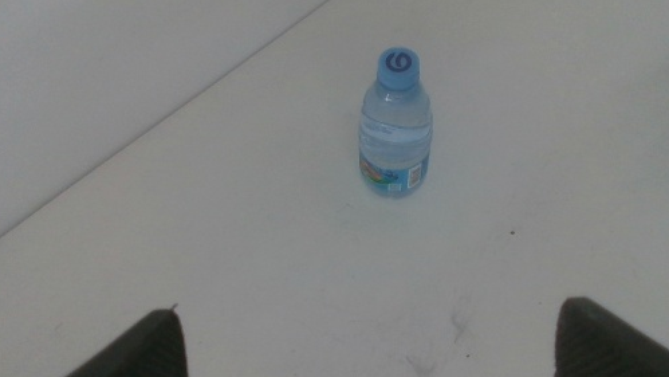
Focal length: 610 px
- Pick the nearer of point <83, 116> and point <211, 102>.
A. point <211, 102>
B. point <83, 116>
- B.
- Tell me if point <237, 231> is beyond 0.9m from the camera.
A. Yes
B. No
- B.
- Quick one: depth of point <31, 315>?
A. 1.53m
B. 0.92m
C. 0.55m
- C.
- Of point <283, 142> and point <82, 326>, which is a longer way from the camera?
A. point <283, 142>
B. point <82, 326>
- A.
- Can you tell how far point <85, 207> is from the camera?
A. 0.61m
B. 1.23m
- A.
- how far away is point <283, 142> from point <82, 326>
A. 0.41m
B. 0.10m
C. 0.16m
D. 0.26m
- D.
